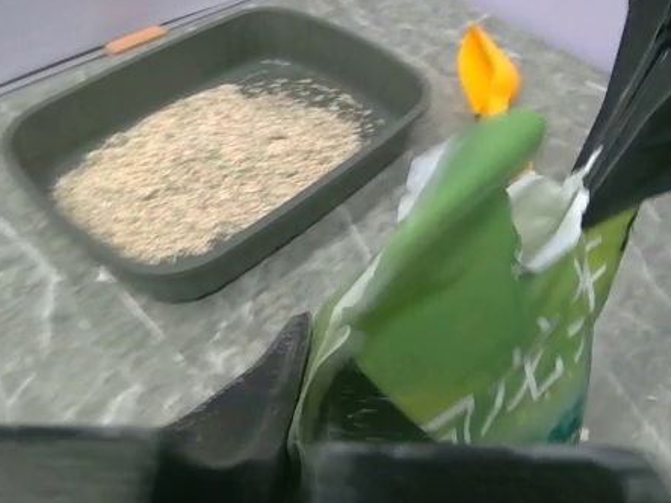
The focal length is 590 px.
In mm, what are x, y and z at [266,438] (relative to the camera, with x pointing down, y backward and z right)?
(25, -77, -9)

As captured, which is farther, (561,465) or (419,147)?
(419,147)

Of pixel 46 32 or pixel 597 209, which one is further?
pixel 46 32

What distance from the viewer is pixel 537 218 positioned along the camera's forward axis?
0.645 feet

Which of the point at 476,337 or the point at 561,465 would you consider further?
the point at 476,337

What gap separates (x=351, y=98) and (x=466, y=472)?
63.6cm

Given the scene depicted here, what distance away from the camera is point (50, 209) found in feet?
1.490

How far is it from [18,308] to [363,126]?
0.362m

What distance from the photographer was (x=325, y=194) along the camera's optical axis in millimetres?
499

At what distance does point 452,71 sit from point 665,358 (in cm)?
40.2

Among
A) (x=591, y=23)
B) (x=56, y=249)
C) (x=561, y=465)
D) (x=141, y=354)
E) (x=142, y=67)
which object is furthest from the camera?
(x=591, y=23)

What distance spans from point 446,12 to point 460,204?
2.430 feet

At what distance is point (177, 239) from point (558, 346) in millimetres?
366

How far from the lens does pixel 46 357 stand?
1.421 ft

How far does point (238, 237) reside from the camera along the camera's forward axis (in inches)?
17.12

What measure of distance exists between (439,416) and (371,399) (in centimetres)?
8.2

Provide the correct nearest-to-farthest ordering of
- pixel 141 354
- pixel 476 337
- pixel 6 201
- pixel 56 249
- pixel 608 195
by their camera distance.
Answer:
pixel 476 337 → pixel 608 195 → pixel 141 354 → pixel 56 249 → pixel 6 201

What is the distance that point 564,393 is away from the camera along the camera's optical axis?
23.0 centimetres

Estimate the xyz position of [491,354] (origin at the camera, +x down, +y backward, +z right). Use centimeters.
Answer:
(3.1, -17.7, 4.7)

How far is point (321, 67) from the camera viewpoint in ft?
2.171

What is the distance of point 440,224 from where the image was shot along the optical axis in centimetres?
12.6

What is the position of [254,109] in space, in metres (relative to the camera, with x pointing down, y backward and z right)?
(-0.150, -0.627, -0.085)

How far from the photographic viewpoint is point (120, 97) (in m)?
0.582
